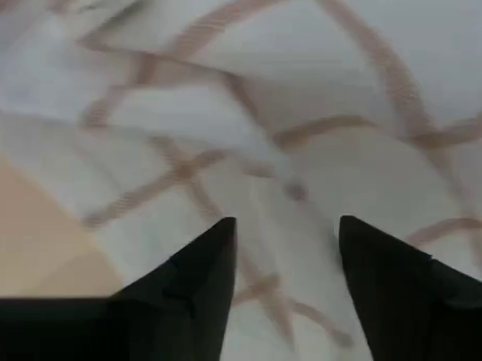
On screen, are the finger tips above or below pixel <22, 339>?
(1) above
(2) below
1

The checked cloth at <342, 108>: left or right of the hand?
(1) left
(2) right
2

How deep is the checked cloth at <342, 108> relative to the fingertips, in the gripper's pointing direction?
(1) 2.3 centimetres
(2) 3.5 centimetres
2

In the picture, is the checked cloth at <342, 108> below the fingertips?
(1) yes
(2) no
2

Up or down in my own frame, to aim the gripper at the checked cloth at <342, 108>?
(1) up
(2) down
1

